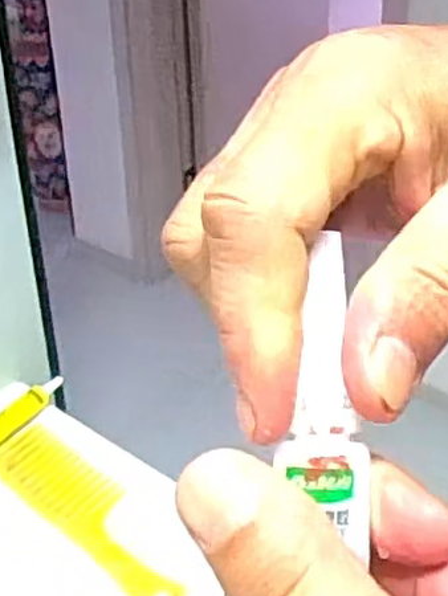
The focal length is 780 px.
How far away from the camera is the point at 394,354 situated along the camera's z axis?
0.558ft

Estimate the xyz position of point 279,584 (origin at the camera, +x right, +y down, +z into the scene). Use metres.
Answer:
(0.011, 0.052, 0.155)

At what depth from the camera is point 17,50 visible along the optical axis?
258.2cm

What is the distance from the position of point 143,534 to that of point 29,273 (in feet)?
0.936

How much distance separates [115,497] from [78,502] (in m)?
0.031

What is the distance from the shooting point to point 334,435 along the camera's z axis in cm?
17.2

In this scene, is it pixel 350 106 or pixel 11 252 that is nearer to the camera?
pixel 350 106

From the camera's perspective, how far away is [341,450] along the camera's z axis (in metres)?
0.172

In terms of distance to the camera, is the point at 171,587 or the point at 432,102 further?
the point at 171,587

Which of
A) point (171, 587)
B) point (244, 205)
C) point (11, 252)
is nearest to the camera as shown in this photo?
point (244, 205)

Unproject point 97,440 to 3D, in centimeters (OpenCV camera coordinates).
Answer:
(-11.4, 12.6, 76.5)

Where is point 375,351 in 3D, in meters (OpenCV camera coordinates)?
(0.033, 0.011, 0.169)

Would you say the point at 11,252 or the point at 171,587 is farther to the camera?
the point at 11,252

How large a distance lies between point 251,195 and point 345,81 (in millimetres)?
36

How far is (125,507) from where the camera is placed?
69.5cm

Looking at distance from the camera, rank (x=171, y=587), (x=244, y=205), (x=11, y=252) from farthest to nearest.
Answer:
(x=11, y=252) → (x=171, y=587) → (x=244, y=205)

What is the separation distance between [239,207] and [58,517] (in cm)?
58.3

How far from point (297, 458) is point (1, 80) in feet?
2.018

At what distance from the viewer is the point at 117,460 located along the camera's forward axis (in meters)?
0.738

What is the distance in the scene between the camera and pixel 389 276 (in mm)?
175

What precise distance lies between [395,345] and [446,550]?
1.79 inches

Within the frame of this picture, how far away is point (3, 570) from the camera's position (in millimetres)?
664

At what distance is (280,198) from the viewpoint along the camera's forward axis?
16.2 centimetres
